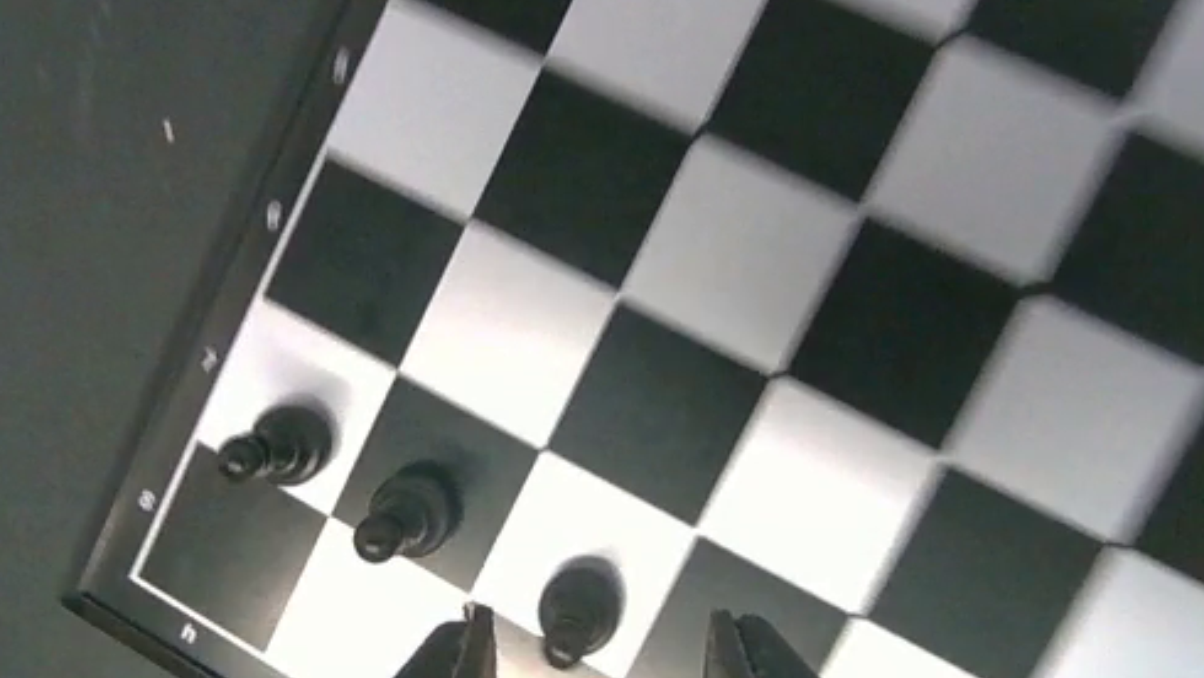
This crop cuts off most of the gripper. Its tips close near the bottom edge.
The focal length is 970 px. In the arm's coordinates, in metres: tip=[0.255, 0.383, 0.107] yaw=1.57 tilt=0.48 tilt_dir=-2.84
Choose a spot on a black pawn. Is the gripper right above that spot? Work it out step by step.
Black pawn: pixel (578, 603)
Going straight down, the gripper lands at: (663, 519)
Error right in the image ≈ -0.014 m
Error up in the image ≈ -0.013 m
Image right, in the arm's axes = (cos(yaw), sin(yaw)) = (cos(1.57), sin(1.57)) = (0.001, 1.000)
Image up, in the arm's axes = (-sin(yaw), cos(yaw)) = (-1.000, 0.001)
Move = error right × image right + error up × image up = -0.014 × (0.001, 1.000) + (-0.013) × (-1.000, 0.001) = (0.013, -0.014) m
New position = tip + move = (0.255, 0.383) + (0.013, -0.014) = (0.268, 0.369) m
Distance to move = √(0.013² + (-0.014)²) = 0.019 m
Lined up (within 0.02 m)? 0.019 < 0.02, so yes
